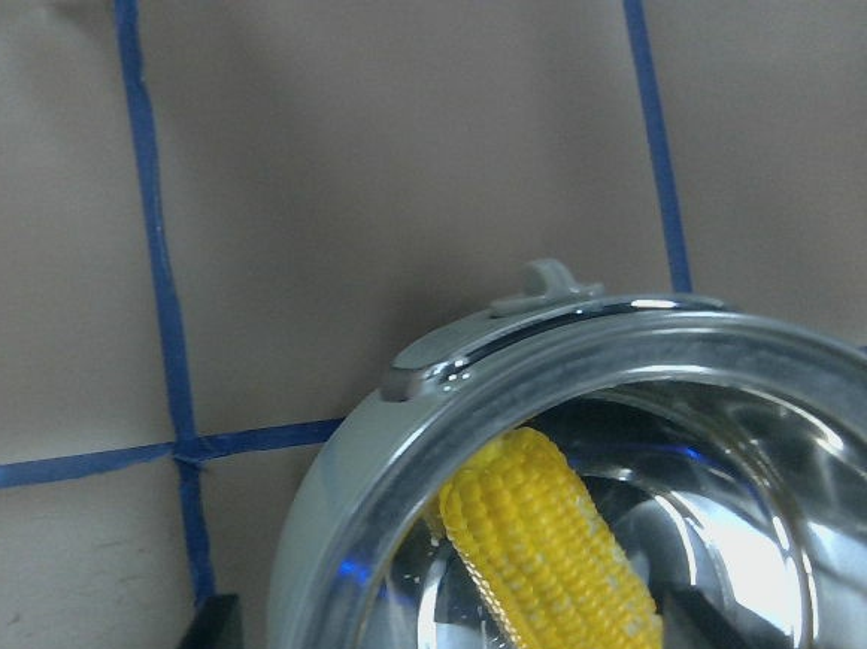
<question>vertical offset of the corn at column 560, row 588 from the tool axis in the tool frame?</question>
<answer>1.0 in down</answer>
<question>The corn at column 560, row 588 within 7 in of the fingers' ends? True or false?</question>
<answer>True</answer>
